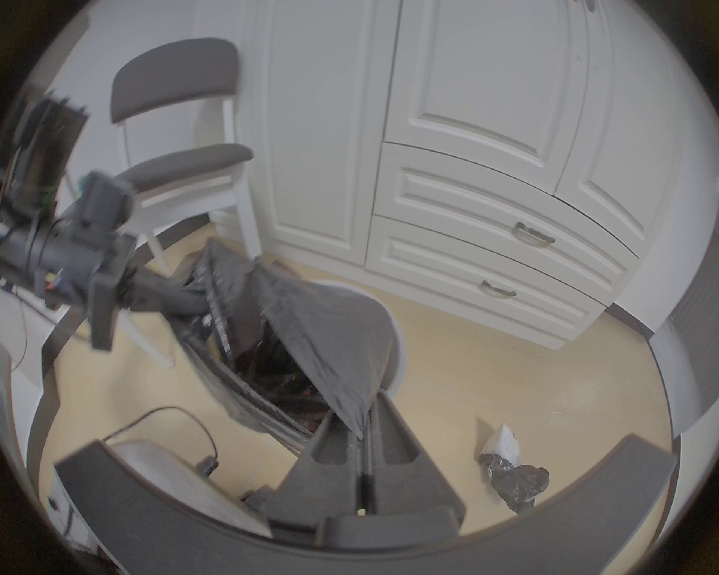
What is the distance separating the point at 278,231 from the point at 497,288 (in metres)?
0.727

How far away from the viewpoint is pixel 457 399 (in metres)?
0.412

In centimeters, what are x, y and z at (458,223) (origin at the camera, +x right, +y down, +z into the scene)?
(23.5, -15.3, 42.0)

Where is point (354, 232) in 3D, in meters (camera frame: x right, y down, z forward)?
(-0.016, -0.160, 0.549)

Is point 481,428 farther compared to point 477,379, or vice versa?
point 477,379

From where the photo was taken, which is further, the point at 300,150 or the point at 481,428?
the point at 300,150

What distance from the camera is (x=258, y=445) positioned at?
29.3 cm

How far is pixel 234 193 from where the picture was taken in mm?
264

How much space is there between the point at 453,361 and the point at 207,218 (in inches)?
53.97

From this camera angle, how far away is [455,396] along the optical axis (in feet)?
1.369

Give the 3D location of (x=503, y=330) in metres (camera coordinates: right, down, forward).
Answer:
(0.495, 0.145, 0.565)

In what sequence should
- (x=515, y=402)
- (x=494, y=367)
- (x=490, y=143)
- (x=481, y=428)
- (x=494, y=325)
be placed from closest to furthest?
(x=490, y=143) → (x=481, y=428) → (x=515, y=402) → (x=494, y=367) → (x=494, y=325)

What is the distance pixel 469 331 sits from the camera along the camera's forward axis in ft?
1.863

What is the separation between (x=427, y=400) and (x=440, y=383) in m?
0.062

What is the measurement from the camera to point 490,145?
290 millimetres

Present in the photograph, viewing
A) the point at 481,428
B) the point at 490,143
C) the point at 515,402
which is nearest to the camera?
the point at 490,143

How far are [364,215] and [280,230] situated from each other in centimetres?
33.0

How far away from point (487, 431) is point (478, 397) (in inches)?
3.52

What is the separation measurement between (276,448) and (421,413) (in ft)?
1.056

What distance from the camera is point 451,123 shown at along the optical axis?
294 mm

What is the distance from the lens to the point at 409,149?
1.175 ft

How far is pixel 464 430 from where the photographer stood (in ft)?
1.162

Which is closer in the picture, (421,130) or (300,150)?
(421,130)
